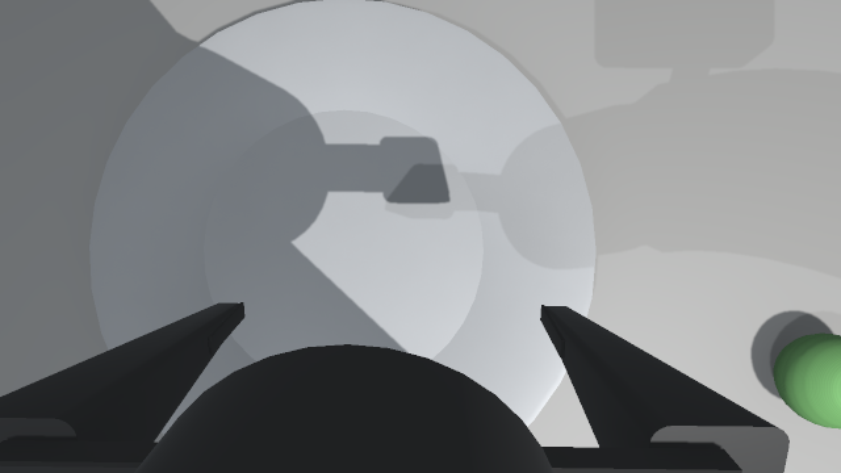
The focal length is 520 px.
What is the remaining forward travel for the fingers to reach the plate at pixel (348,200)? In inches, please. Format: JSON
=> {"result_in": 4.8}
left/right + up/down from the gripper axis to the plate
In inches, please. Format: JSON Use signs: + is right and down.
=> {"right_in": -1.2, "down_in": -0.5}
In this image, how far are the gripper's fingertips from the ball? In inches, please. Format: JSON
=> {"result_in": 7.9}
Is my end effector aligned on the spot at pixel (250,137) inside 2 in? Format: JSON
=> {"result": false}
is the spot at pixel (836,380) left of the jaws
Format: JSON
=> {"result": false}
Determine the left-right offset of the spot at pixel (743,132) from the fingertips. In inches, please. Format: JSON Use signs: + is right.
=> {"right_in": 6.8}
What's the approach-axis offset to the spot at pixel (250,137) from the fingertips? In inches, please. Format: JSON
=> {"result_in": 5.2}
